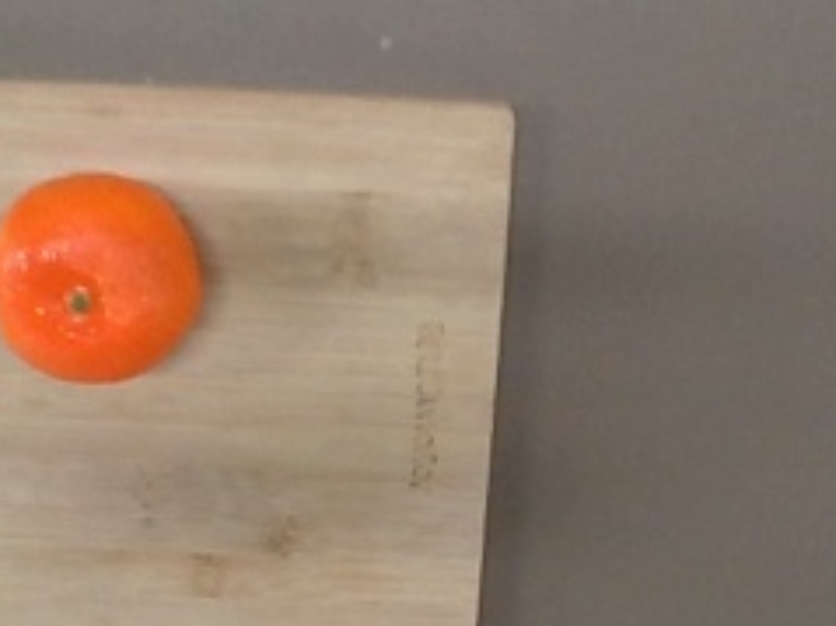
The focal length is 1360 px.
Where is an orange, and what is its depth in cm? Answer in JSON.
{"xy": [92, 257], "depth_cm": 46.2}
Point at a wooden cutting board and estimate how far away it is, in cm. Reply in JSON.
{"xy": [264, 508], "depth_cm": 54.7}
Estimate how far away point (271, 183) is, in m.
0.512
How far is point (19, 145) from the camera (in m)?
0.508
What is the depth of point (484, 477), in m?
0.543
